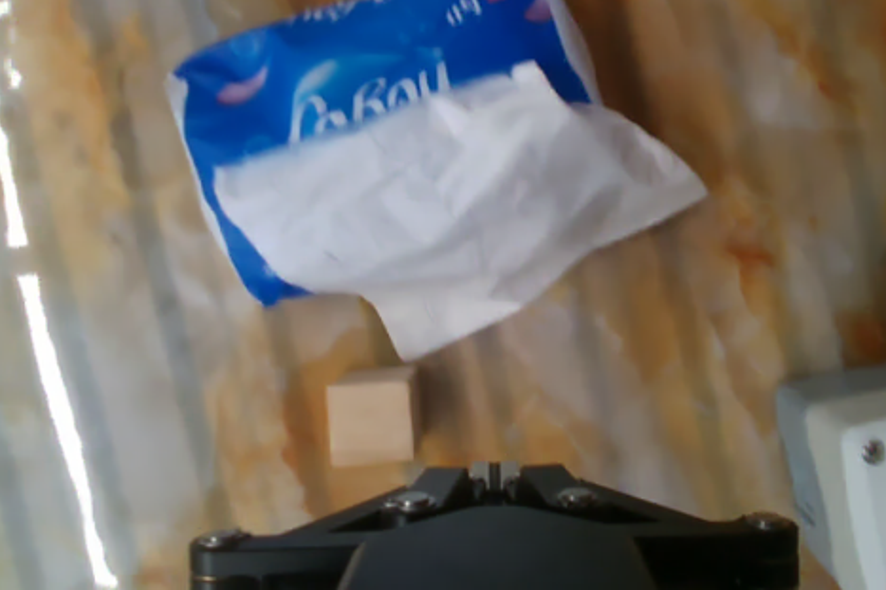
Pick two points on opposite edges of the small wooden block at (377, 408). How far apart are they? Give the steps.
Actual size ≈ 3.5 cm
Edge pixels: (375, 368), (381, 463)
Size in pixels = √((381 - 375)² + (463 - 368)²) = 95 px
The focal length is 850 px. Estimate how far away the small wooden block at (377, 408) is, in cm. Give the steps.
Depth = focal length × actual size / size in pixels = 850 × 3.5 / 95 = 31.3 cm
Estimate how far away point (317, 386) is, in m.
0.34
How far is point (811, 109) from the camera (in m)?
0.34
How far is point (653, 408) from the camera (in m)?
0.34
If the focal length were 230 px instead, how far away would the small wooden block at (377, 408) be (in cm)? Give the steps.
Depth = focal length × actual size / size in pixels = 230 × 3.5 / 95 = 8.5 cm
